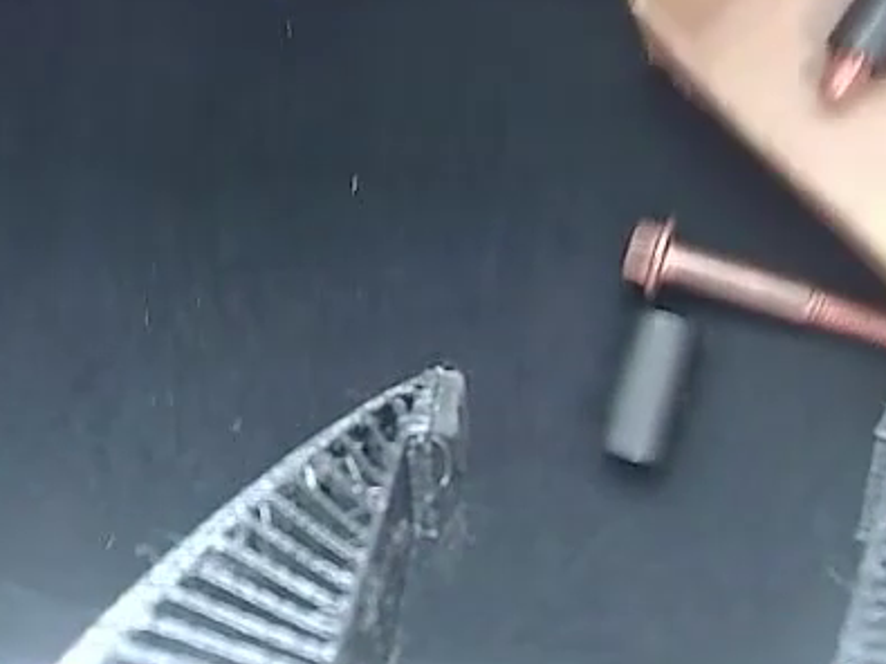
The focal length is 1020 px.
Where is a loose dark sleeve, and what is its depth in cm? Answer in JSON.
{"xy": [647, 380], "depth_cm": 24.5}
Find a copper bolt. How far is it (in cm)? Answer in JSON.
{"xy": [770, 292], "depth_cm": 24.6}
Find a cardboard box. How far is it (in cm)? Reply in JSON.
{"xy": [781, 61], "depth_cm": 25.8}
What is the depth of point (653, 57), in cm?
26.5
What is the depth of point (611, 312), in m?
0.261
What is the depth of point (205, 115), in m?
0.310
